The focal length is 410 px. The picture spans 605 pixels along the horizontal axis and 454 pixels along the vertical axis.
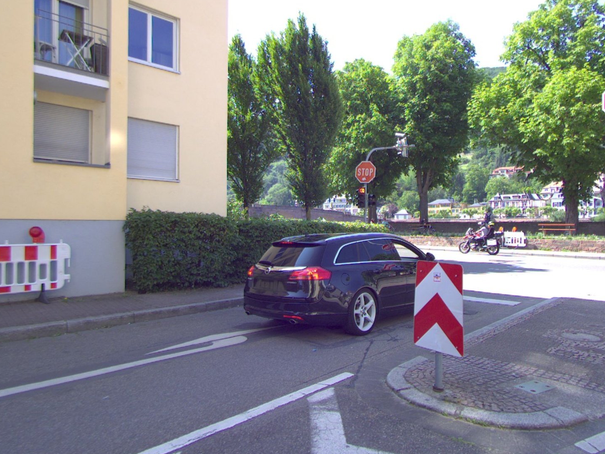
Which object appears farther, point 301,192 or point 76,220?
point 301,192

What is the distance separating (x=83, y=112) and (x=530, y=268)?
46.1ft

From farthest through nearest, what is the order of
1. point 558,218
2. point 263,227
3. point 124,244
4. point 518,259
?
1. point 558,218
2. point 518,259
3. point 263,227
4. point 124,244

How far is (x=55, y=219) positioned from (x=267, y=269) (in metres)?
4.86

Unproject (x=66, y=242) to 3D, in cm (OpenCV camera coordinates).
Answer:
(-466, 30, 815)

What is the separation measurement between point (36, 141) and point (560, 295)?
458 inches

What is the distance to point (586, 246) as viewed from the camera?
22.9 metres

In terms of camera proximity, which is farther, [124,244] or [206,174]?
[206,174]

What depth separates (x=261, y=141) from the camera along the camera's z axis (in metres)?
21.5

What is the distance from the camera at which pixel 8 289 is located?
7.30m

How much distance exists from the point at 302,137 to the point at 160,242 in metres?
10.5

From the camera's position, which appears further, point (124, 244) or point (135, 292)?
point (124, 244)

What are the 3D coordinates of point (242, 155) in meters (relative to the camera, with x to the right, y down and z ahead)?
(-3.18, -3.65, 21.84)

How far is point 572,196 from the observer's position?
27649 millimetres

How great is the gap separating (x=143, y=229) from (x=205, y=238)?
1.68m

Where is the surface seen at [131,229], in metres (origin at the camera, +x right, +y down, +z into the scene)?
(-3.51, 0.06, 8.46)

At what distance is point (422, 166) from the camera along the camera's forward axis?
34997mm

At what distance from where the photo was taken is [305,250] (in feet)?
18.7

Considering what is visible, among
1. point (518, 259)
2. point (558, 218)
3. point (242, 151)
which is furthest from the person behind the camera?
point (558, 218)

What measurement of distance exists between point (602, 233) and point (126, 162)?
26.8 meters

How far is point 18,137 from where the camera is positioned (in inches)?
298

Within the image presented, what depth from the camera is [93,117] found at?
9576 mm

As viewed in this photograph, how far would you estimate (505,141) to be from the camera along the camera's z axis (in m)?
28.8
